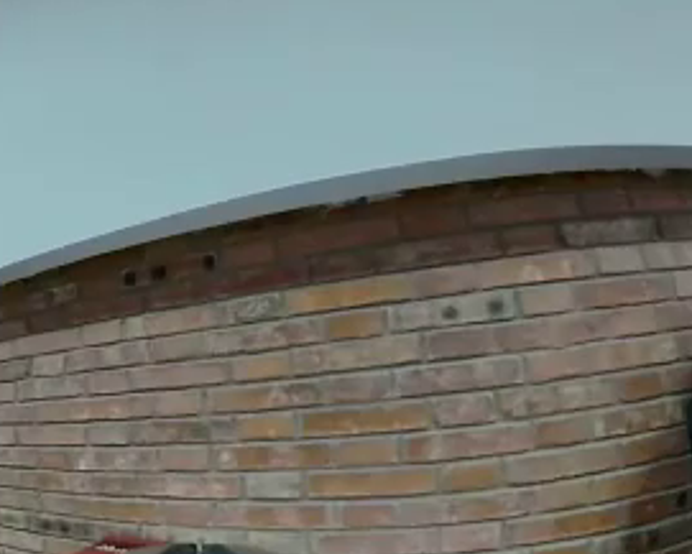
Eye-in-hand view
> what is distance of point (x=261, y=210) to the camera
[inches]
26.8 inches
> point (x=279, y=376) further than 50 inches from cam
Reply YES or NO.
NO
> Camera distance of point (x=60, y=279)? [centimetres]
73.6 centimetres
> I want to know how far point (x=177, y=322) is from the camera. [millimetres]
709 millimetres
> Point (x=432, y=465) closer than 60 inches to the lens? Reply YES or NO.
YES
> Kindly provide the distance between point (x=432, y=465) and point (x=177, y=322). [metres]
0.547 metres
